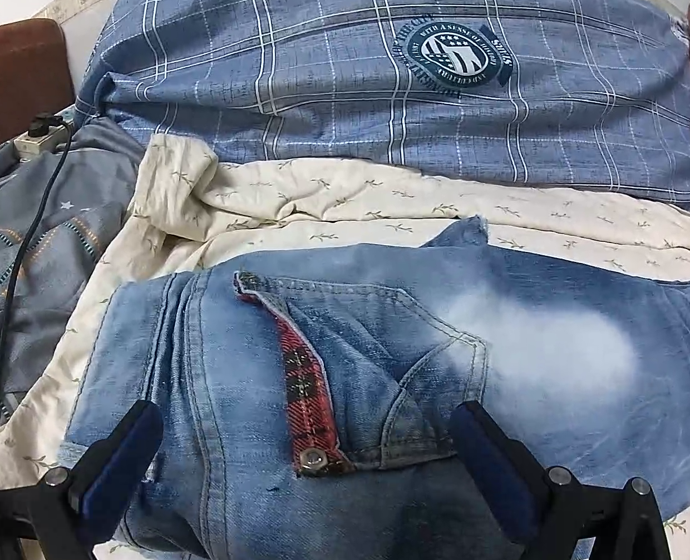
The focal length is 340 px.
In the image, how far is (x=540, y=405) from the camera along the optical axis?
152mm

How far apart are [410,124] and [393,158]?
0.048m

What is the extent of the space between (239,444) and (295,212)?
10.86 inches

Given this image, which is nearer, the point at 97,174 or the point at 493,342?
the point at 493,342

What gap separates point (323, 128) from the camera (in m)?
0.390

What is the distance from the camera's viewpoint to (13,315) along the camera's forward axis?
0.540ft

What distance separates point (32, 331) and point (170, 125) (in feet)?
1.035

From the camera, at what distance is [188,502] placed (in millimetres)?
98

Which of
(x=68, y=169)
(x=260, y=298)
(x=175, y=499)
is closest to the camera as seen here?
(x=175, y=499)

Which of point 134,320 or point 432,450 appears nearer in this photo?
point 432,450

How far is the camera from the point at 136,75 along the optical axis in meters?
0.359

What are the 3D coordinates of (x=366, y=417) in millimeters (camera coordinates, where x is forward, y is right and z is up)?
(128, 10, -54)

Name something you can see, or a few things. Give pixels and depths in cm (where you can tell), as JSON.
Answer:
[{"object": "power strip", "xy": [40, 140], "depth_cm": 30.5}, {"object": "blue plaid duvet", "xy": [390, 62], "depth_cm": 34.6}, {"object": "cream leaf-print sheet", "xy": [363, 201], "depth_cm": 36.2}, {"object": "black cable", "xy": [15, 273]}]

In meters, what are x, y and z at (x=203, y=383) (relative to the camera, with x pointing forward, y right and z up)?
(0.134, -0.061, -0.045)

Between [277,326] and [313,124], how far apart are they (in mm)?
311

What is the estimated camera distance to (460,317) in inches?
7.67

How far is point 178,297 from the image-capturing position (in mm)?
178

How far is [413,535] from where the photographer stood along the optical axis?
9.3 cm
